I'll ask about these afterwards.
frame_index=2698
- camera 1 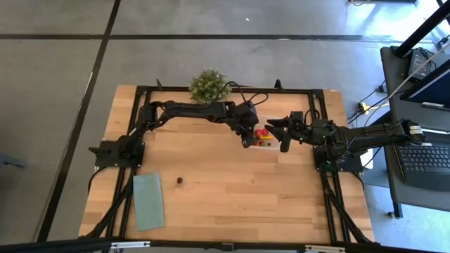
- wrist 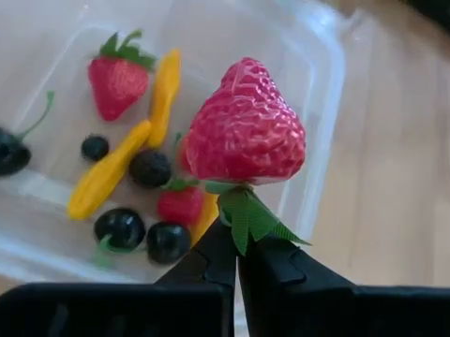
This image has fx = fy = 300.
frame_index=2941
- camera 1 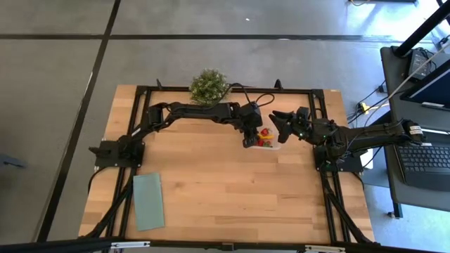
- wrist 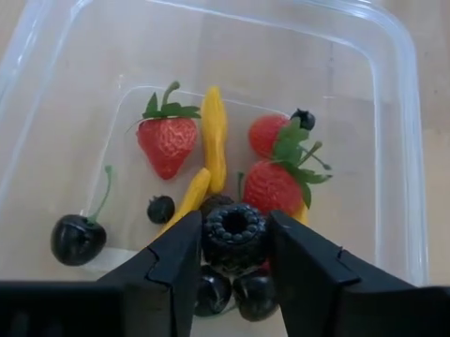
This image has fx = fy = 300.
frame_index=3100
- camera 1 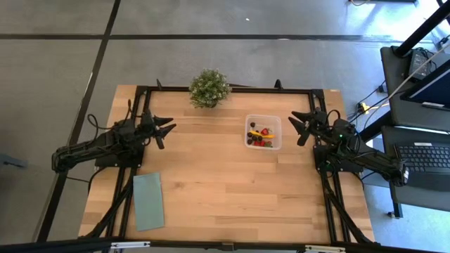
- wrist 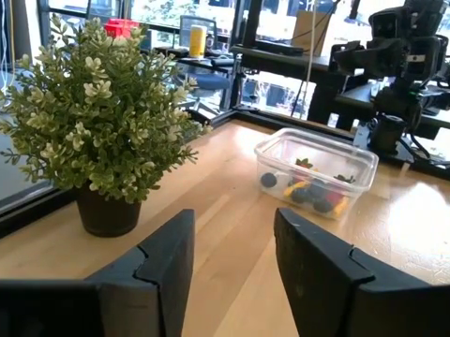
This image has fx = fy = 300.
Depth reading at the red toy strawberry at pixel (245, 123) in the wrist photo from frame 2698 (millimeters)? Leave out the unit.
83

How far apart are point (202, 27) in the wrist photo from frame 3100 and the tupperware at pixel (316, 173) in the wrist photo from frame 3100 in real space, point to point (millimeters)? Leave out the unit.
2144

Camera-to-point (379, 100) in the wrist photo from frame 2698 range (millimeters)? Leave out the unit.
303

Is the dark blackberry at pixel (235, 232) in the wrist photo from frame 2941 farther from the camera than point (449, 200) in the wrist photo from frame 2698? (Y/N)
N

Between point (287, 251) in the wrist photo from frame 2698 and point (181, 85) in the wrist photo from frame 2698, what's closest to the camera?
point (287, 251) in the wrist photo from frame 2698

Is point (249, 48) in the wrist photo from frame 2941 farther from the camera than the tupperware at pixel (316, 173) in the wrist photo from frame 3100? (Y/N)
N

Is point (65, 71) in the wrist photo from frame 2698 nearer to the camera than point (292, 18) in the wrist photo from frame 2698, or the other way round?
point (65, 71) in the wrist photo from frame 2698

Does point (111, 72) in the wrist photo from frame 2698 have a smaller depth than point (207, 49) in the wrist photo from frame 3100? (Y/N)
Y

